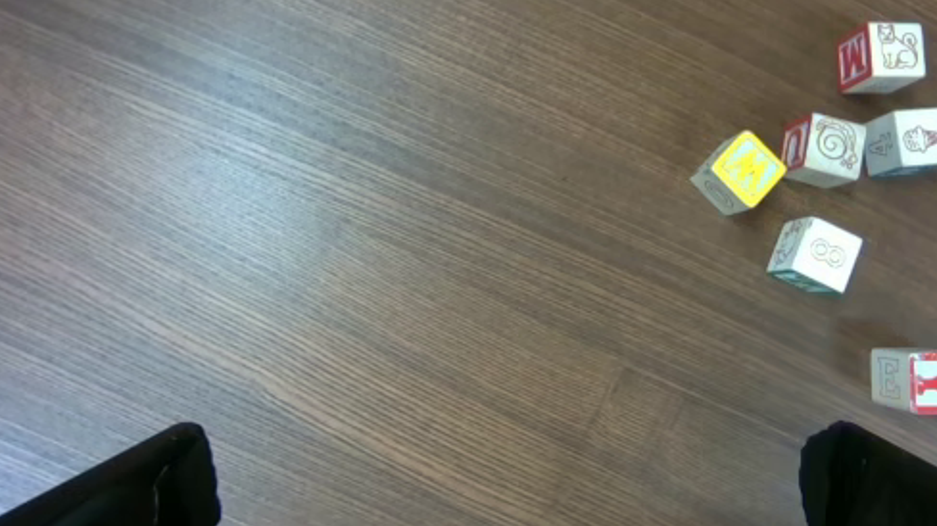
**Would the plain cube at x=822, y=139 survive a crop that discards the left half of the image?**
yes

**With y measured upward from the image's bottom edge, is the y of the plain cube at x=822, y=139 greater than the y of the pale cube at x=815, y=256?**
yes

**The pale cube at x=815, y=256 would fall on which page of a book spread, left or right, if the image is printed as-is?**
right

